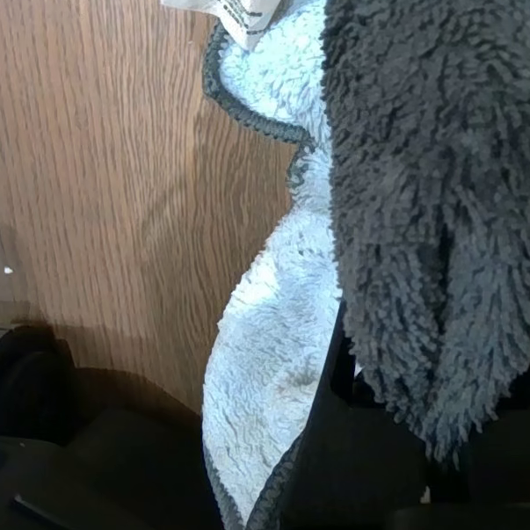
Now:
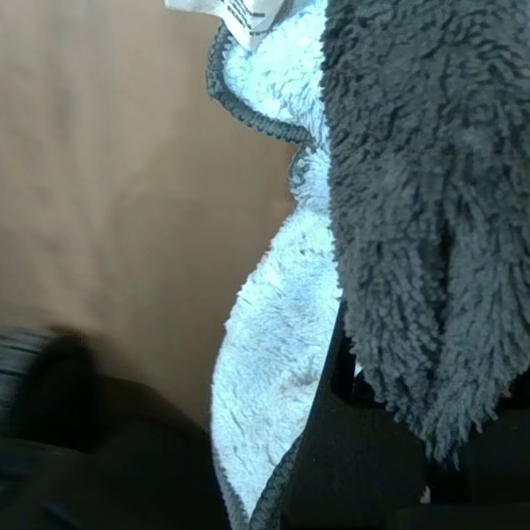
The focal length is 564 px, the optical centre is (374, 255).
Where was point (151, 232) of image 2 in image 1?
out of view
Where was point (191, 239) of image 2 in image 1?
out of view
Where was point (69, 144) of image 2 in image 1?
out of view
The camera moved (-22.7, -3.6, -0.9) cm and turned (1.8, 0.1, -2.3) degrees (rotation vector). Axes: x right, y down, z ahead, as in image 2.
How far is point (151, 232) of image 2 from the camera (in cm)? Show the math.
Match in image 1: out of view, so can't triangulate
Depth ≈ 47.6 cm
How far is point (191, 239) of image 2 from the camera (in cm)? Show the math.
Match in image 1: out of view, so can't triangulate
Depth ≈ 47.7 cm
